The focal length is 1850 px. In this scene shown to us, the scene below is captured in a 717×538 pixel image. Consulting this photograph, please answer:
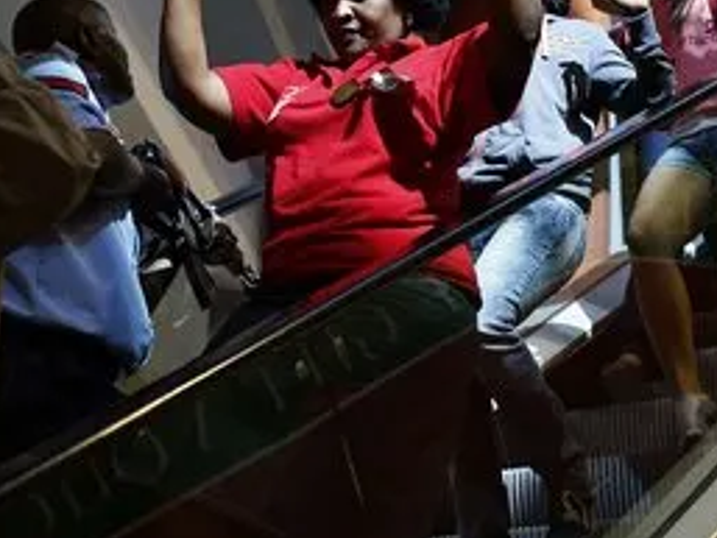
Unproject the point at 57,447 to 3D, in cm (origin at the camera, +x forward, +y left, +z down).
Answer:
(202, 32, 19)

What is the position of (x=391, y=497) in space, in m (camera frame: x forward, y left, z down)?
(2.47, -0.04, 0.30)

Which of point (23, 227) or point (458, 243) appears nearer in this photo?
point (23, 227)

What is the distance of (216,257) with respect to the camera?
13.7ft

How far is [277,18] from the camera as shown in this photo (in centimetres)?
955

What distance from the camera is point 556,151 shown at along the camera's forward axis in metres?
4.20

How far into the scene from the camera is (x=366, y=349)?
246 centimetres

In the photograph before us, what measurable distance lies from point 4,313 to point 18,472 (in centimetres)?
85

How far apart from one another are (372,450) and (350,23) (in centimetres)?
100

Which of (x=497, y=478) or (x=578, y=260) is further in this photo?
(x=578, y=260)

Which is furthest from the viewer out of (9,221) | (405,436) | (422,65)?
(422,65)

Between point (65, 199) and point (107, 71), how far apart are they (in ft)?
4.62

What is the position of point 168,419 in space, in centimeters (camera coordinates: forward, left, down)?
(218, 22, 18)

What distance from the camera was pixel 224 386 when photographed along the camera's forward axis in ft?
7.39

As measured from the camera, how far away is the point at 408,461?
8.22ft

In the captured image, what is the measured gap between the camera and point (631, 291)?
321 cm

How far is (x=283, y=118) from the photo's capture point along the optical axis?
3051 mm

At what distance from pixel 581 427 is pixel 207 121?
814 mm

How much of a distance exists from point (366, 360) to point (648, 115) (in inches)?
42.6

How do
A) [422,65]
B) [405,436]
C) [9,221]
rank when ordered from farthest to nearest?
[422,65], [405,436], [9,221]

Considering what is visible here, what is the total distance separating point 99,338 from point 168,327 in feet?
3.52

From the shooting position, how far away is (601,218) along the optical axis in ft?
11.9

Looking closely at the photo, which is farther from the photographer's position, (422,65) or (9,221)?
(422,65)
